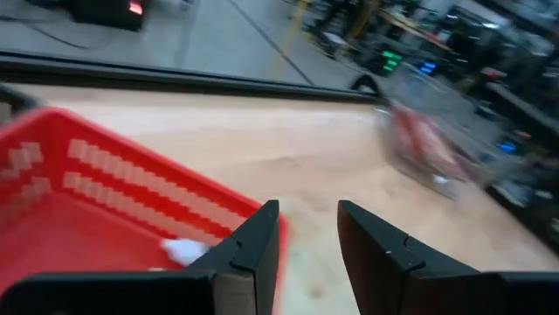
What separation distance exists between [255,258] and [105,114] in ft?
0.81

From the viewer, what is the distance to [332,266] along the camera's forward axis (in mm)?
245

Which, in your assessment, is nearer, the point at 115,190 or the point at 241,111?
the point at 115,190

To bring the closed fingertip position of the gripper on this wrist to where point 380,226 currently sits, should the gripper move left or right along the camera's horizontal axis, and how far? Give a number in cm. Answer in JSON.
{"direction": "right", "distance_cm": 1.8}

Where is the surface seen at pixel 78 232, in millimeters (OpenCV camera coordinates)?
(-122, 43, 168)

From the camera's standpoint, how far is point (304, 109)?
1.462ft

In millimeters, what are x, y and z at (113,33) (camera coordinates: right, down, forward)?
(-1209, -915, 2019)

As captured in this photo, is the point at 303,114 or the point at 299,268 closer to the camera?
the point at 299,268

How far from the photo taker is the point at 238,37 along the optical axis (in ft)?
10.14

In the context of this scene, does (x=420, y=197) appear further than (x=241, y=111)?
Yes

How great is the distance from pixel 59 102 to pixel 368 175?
34.7 cm

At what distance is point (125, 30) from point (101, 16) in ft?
0.54

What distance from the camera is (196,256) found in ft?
0.58

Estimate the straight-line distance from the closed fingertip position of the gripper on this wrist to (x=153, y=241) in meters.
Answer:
0.13

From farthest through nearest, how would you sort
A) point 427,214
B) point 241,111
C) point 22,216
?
point 427,214 → point 241,111 → point 22,216

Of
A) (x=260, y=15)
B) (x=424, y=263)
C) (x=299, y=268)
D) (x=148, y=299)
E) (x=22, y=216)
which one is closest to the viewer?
(x=148, y=299)

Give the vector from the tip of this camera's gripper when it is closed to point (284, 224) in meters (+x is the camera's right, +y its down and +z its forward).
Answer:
(-0.009, 0.020, 0.065)

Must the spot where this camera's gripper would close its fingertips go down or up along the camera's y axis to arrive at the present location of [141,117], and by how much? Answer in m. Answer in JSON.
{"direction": "up", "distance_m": 0.060}

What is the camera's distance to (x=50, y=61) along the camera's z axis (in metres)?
0.23

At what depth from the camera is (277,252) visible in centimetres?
8.9

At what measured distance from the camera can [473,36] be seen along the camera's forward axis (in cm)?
412.9

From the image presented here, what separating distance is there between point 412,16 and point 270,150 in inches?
197.05

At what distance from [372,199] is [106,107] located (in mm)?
303

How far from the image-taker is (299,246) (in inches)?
9.63

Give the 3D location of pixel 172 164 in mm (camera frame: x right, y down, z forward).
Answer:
(-65, 2, 167)

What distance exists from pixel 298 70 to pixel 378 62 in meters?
2.18

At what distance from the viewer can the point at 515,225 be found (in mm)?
511
